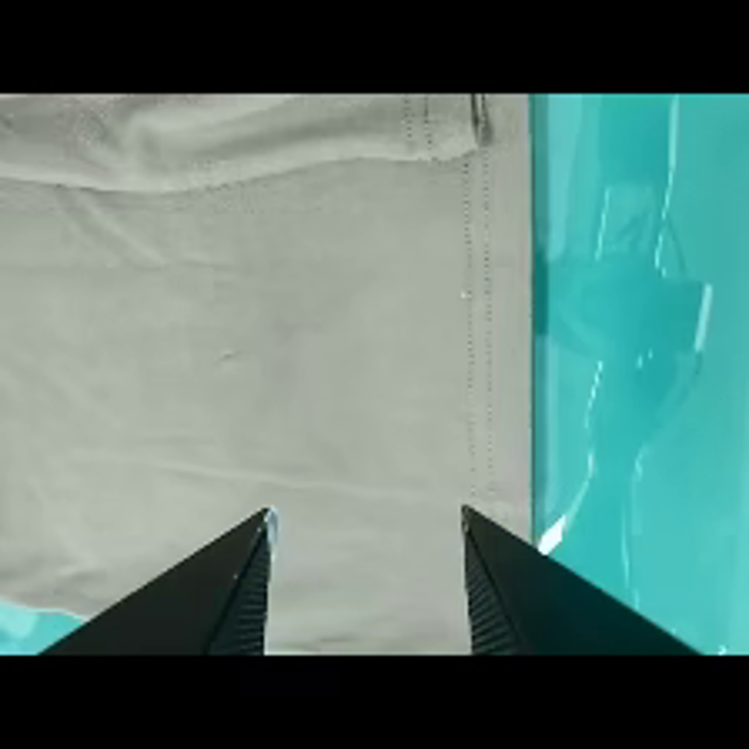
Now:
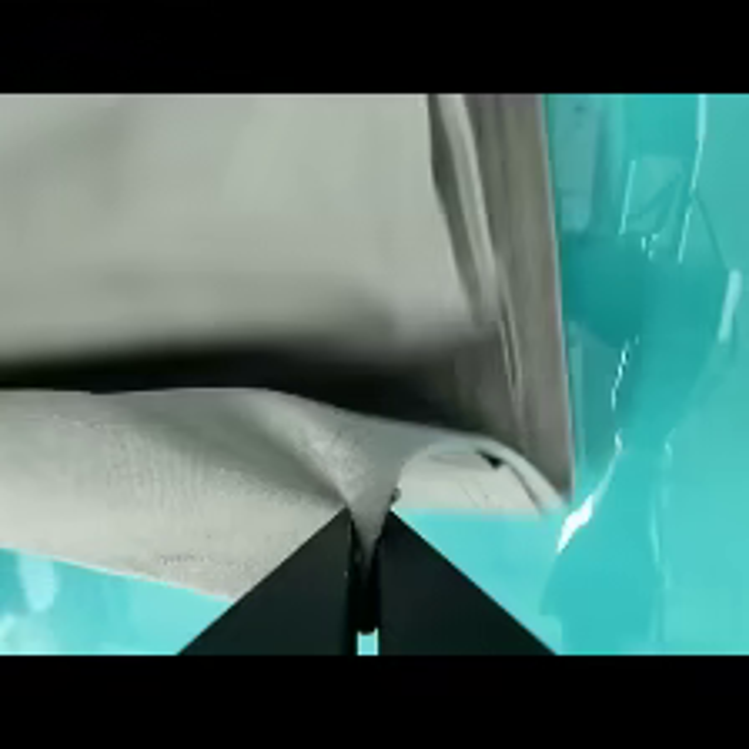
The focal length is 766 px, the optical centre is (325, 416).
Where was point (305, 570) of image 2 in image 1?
on the gripper
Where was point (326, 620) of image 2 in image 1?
on the gripper
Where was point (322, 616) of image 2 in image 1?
on the gripper
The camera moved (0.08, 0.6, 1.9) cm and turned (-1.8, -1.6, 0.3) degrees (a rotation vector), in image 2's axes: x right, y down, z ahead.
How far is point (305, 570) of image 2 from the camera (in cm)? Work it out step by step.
In image 1: it moves with the camera, so can't triangulate
Depth ≈ 13.1 cm
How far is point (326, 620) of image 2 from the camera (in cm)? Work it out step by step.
In image 1: it moves with the camera, so can't triangulate
Depth ≈ 11.5 cm
